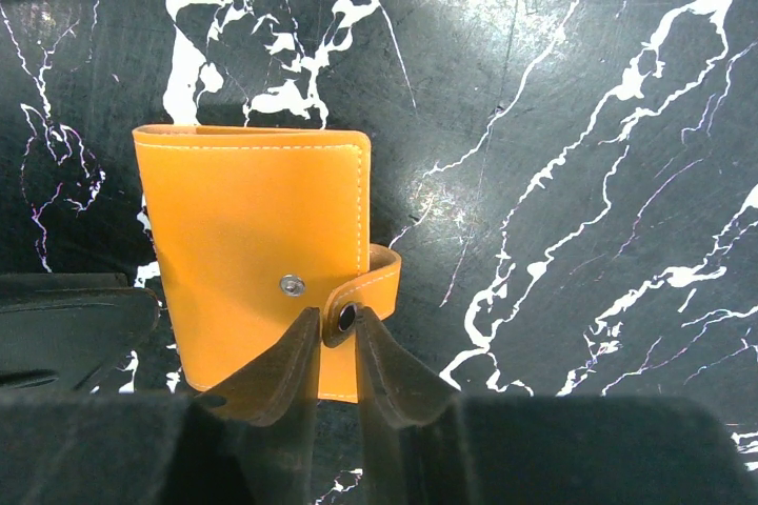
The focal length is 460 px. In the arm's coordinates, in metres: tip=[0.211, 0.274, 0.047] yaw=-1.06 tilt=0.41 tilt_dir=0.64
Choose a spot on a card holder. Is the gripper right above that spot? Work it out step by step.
Card holder: pixel (256, 189)
Going straight down, the gripper lands at: (336, 315)
Error right in the image ~ -0.025 m
Error up in the image ~ 0.040 m
Image right, in the arm's axes = (cos(yaw), sin(yaw)) = (cos(-1.06), sin(-1.06)) = (0.489, -0.872)
Image up, in the arm's axes = (-sin(yaw), cos(yaw)) = (0.872, 0.489)
Move = error right * image right + error up * image up = -0.025 * (0.489, -0.872) + 0.040 * (0.872, 0.489) = (0.023, 0.041) m
Target = tip + move = (0.211, 0.274) + (0.023, 0.041) = (0.234, 0.315) m
Length of the move = sqrt(0.023**2 + 0.041**2) = 0.047 m
Lined up (within 0.02 m)? 0.047 >= 0.02, so no
